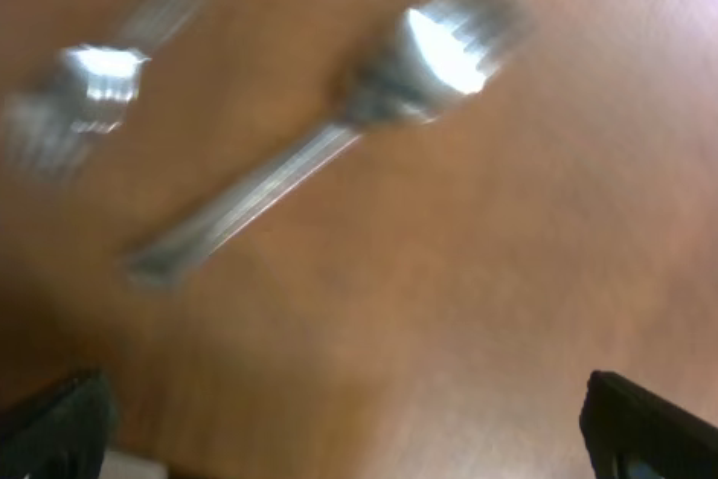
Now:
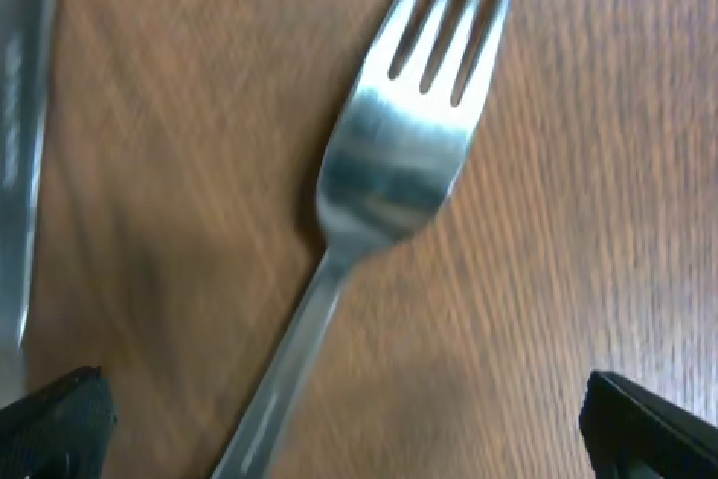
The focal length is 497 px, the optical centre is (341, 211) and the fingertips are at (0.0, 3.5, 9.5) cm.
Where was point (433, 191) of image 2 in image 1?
[436, 105]
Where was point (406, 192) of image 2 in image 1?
[419, 95]
